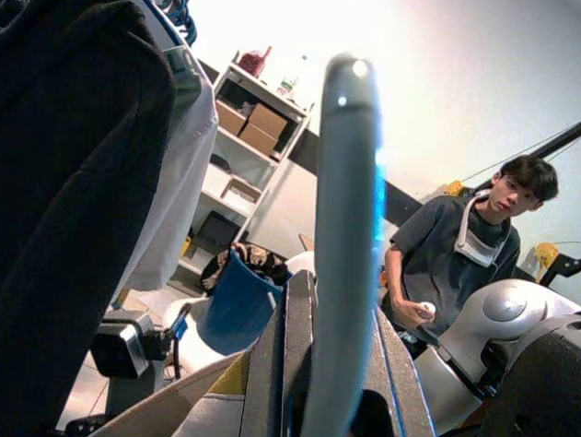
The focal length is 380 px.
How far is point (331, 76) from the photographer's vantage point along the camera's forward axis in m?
0.061

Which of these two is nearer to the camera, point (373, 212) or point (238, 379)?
point (373, 212)

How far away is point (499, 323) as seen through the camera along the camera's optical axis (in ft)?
0.975

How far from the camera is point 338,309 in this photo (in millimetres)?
53

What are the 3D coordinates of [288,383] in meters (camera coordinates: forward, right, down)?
(0.067, 0.000, 0.029)

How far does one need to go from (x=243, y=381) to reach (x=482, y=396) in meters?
0.299

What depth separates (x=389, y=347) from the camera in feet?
0.244

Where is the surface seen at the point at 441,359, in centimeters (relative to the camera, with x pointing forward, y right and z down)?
(32.6, 13.2, 12.3)

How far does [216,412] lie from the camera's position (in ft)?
0.215

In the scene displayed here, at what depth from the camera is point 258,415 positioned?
63mm

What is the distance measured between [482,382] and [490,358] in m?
0.020

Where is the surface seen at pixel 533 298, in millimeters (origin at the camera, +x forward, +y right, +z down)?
(296, 194, 64)

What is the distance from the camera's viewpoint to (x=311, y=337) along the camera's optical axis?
2.99 inches

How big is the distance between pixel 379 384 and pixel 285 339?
2.0cm

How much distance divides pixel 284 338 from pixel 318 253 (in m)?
0.032

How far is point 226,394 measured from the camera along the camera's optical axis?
68mm

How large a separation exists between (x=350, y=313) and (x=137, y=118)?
1.050 feet

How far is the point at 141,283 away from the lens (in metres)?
0.534

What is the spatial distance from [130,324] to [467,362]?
12.26 inches
